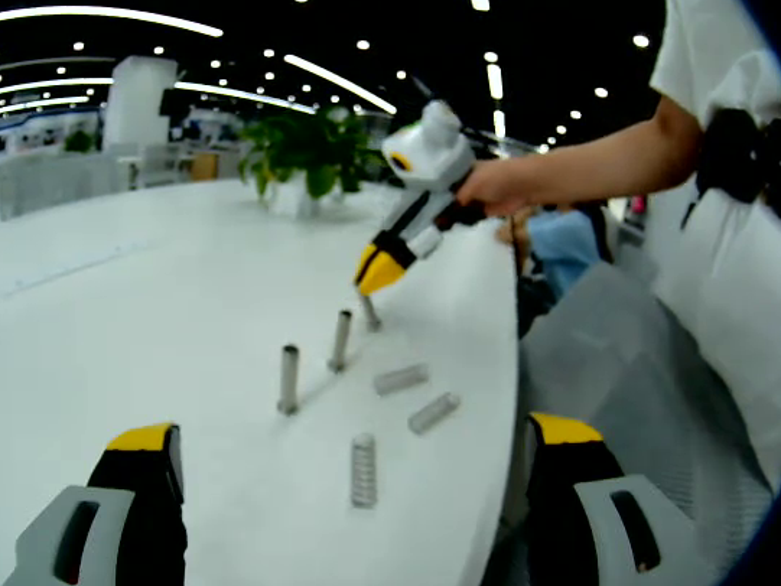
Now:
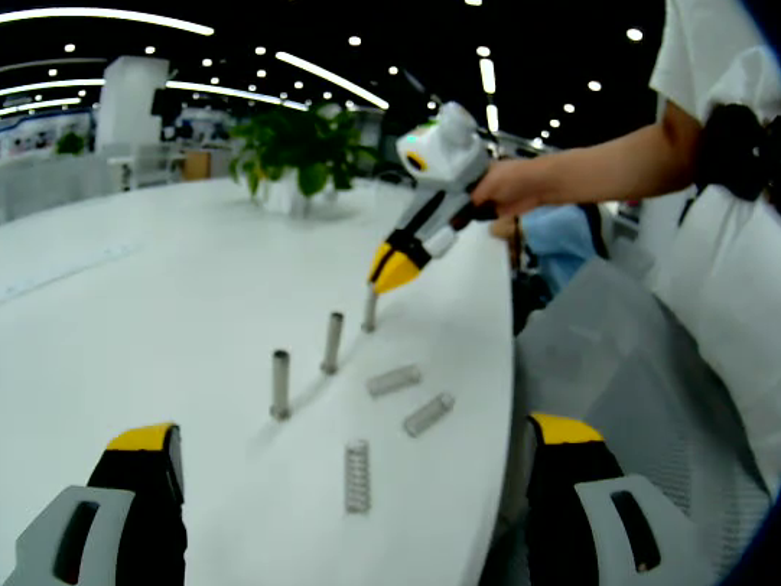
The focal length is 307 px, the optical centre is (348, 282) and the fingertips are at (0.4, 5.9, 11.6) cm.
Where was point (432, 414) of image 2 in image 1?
[438, 413]
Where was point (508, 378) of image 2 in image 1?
[513, 379]
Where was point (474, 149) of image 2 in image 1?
[458, 148]
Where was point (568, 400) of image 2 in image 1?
[573, 402]
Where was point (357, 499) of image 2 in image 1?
[363, 494]
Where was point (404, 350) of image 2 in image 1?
[412, 349]
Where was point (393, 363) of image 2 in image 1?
[400, 361]
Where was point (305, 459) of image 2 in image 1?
[312, 454]
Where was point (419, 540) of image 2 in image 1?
[424, 536]
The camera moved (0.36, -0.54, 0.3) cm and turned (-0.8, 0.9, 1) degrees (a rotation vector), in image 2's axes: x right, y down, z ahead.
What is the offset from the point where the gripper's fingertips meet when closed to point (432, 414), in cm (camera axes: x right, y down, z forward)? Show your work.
Match in image 1: (438, 413)
Lens distortion: too large to triangulate
Depth by eye: about 22.9 cm
Right of the camera: about 6.9 cm
Down from the camera: about 10.9 cm
Offset = (right, down, depth) - fingertips = (6.9, 10.9, 22.9) - (0.4, 5.9, 11.6) = (6.5, 5.0, 11.3) cm
If I closed now, would that point be between the fingertips? no
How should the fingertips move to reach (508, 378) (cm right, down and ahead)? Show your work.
Match in image 1: (513, 379)
Lens distortion: too large to triangulate
Depth by eye: about 28.8 cm
Right of the camera: about 17.4 cm
Down from the camera: about 10.4 cm
Offset = (right, down, depth) - fingertips = (17.4, 10.4, 28.8) - (0.4, 5.9, 11.6) = (17.0, 4.5, 17.2) cm
If I closed now, would that point be between the fingertips? no
